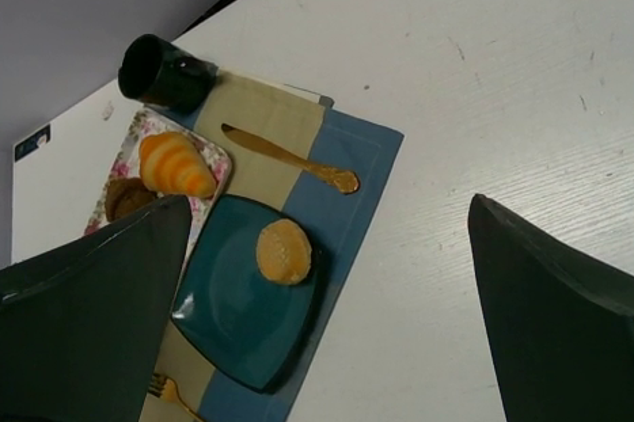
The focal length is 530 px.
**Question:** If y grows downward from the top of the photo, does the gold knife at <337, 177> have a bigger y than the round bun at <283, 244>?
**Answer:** no

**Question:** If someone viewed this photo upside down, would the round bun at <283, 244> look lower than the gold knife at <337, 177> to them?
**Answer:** no

